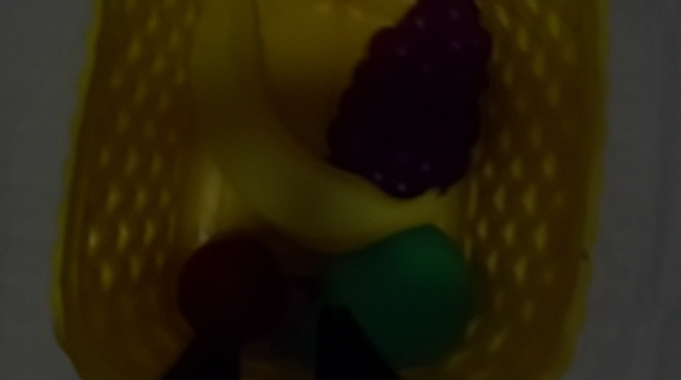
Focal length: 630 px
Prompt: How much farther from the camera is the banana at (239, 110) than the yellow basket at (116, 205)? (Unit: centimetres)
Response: 5.0

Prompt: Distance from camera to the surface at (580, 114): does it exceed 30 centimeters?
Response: no

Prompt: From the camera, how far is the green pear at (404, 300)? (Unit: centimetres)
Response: 24.6

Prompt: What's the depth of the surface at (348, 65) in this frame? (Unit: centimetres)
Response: 30.4

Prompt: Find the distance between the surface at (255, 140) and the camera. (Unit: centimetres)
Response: 27.8

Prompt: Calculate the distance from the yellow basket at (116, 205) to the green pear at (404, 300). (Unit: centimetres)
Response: 11.9

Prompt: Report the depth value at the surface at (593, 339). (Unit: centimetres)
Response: 31.0

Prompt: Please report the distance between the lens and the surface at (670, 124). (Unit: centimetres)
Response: 31.9

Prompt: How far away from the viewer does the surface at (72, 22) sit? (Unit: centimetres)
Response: 30.0

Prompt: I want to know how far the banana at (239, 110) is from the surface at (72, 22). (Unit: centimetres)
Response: 11.1

